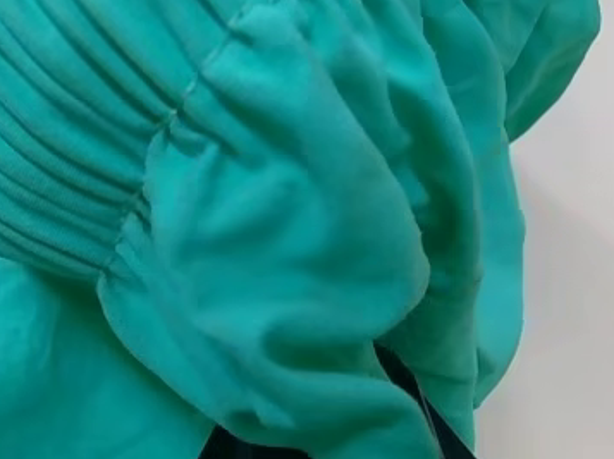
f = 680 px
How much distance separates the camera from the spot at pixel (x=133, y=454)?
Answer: 8.9 cm.
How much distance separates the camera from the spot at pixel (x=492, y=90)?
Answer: 9.5 cm.
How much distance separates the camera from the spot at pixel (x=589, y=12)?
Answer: 11.7 cm.
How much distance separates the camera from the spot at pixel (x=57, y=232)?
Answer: 6.7 cm.
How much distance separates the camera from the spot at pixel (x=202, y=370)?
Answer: 6.3 cm.
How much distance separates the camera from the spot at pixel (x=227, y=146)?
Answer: 6.1 cm.
